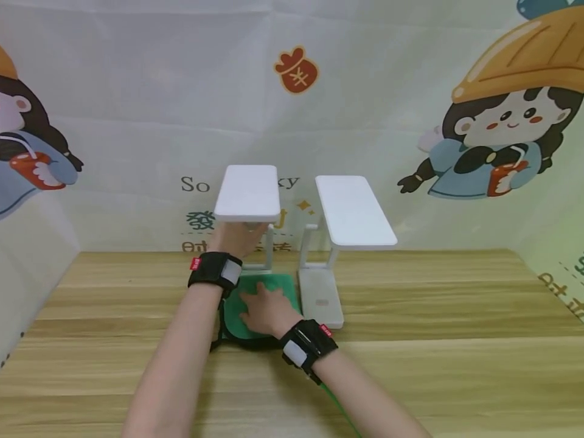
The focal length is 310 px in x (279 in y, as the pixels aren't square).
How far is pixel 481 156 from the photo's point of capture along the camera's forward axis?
1.907ft

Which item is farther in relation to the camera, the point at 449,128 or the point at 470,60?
the point at 449,128

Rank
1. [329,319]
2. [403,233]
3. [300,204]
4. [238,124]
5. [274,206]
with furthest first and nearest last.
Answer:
[403,233] → [300,204] → [329,319] → [238,124] → [274,206]

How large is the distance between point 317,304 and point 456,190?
360mm

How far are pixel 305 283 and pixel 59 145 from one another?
0.517 meters

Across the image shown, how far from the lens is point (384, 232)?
0.356 metres

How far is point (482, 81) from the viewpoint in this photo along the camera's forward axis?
0.479 metres

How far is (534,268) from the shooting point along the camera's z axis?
71.9cm

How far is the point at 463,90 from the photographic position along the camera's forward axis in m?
0.488

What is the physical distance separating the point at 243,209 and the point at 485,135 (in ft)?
1.447

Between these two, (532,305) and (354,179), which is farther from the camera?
(532,305)

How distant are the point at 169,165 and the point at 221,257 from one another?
22.9 cm

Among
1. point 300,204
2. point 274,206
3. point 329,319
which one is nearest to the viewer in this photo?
point 274,206

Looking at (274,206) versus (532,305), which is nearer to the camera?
(274,206)

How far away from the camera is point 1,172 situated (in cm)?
48.2

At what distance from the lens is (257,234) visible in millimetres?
509

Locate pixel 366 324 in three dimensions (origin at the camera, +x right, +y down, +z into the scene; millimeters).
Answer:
(132, 208, 571)

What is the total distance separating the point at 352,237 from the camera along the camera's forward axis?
1.139 ft

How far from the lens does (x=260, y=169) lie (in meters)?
0.432

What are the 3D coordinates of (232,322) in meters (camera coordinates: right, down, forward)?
(-0.101, 0.196, 0.528)

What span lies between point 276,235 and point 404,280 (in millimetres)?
287

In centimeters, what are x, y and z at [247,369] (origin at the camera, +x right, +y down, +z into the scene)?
(-7.0, 26.5, 49.5)

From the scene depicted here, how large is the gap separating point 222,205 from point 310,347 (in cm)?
22.5
